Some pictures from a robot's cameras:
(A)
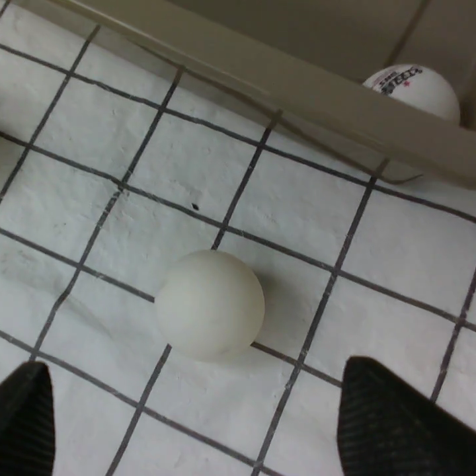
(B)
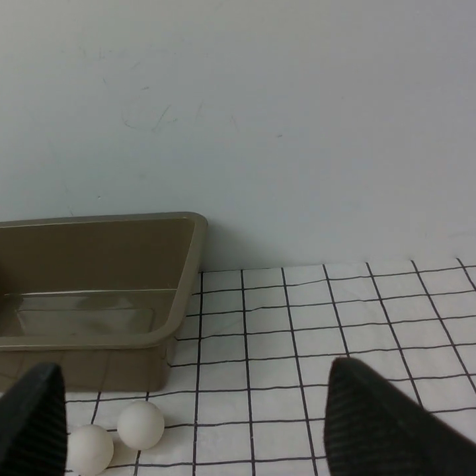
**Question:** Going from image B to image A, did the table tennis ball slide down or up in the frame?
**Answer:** up

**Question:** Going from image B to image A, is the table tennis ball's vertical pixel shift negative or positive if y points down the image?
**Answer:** negative

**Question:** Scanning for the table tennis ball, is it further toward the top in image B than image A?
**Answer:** no

